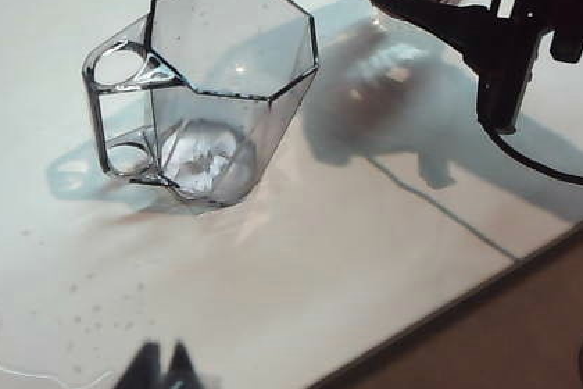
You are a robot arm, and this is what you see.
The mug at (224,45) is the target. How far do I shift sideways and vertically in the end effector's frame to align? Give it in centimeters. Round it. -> Shift 1 centimeter right and 5 centimeters down.
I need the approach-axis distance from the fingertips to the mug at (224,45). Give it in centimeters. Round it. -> Roughly 24 centimeters ahead of the tips.
